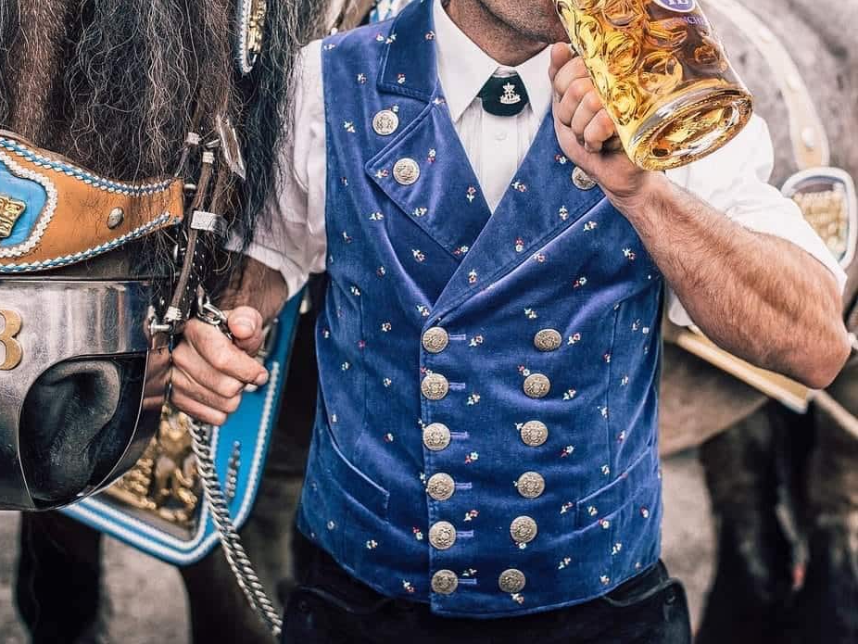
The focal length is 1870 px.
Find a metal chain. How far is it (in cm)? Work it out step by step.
Position in the image: (230, 531)
Opposite edges: (185, 415), (273, 635)
Apparent size = √((273 - 185)² + (635 - 415)²) = 237 px
True size ≈ 24.7 cm
Depth = focal length · true size / apparent size = 1870 · 24.7 / 237 = 194.9 cm
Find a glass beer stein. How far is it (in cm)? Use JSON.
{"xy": [644, 40], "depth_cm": 141.5}
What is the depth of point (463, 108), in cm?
180.4
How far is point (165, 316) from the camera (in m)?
1.713
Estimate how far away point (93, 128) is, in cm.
163.6
